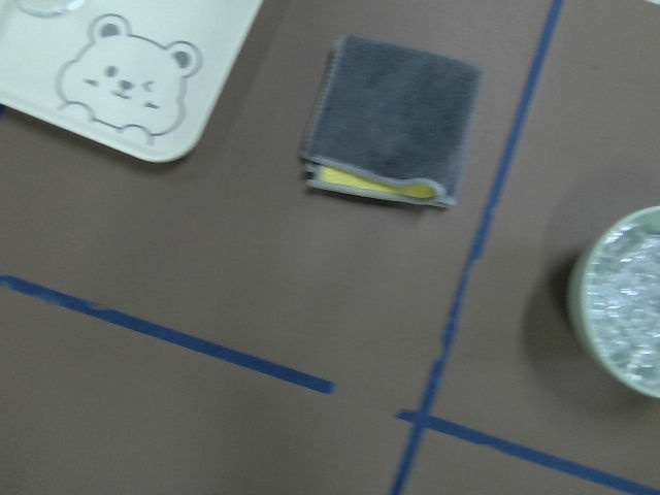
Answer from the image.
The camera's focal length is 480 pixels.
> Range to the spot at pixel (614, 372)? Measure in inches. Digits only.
12.7
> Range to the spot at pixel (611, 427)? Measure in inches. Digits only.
14.8
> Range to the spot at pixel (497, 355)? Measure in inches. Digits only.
14.8
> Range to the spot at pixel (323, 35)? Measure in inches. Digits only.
15.6
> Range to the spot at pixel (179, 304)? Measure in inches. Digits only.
14.4
